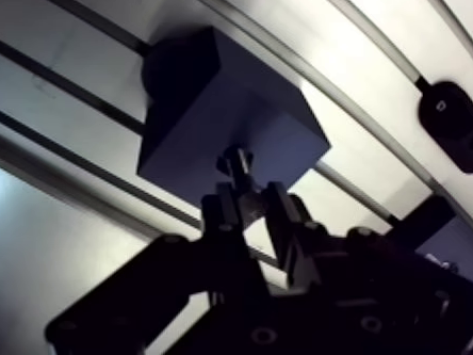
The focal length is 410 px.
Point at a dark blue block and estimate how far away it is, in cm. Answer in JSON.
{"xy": [228, 105], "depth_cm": 19.2}
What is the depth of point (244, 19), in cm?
24.3
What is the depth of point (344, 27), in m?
0.24
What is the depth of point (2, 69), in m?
0.26
